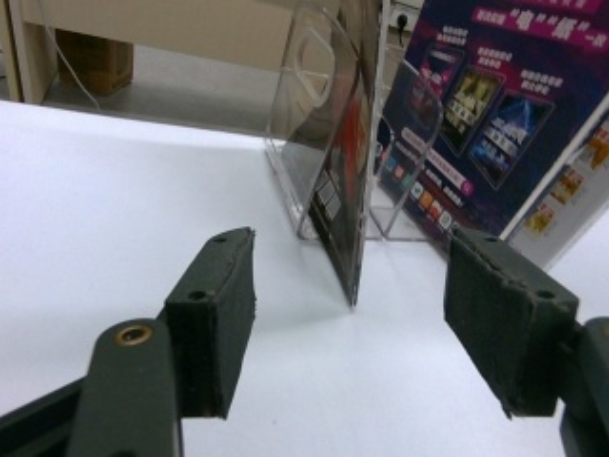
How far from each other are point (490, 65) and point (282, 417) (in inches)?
11.60

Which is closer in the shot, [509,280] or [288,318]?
[509,280]

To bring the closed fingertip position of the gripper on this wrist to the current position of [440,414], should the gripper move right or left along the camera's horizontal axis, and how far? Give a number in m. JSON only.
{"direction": "right", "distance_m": 0.068}

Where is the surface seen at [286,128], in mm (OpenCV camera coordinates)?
(-16, -89, 369)

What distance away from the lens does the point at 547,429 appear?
0.837ft

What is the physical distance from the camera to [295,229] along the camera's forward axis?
0.33m

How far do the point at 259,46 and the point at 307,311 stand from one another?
1.42m

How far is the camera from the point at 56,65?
161.5 centimetres

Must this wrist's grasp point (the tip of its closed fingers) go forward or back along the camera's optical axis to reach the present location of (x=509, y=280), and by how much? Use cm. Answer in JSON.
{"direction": "back", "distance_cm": 3.7}

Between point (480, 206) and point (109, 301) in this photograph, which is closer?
point (109, 301)

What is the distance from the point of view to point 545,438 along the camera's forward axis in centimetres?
24.8

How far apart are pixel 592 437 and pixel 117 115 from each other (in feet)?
5.92

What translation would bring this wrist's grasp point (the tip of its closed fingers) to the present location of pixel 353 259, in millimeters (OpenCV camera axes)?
(20, 14, 164)

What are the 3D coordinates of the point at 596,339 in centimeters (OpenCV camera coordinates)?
(4.5, 1.7, 6.2)

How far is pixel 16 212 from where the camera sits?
271 millimetres

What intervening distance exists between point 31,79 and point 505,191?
159.3 cm

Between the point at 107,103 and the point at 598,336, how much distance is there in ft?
6.17

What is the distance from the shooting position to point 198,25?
1.40 metres

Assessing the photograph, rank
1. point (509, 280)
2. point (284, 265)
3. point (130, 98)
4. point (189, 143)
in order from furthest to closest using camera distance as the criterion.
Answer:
point (130, 98) → point (189, 143) → point (284, 265) → point (509, 280)

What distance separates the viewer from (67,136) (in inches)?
13.80

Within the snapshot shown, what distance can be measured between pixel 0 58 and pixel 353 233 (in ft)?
6.51

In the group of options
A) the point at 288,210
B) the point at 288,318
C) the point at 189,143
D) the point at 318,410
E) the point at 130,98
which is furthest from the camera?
the point at 130,98

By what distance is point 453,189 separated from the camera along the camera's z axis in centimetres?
34.9

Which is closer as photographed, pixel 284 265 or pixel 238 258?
pixel 238 258

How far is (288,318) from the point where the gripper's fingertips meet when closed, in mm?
162

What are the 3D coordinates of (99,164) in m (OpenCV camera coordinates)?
(-0.163, -0.051, 0.334)

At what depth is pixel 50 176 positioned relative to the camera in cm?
30.7
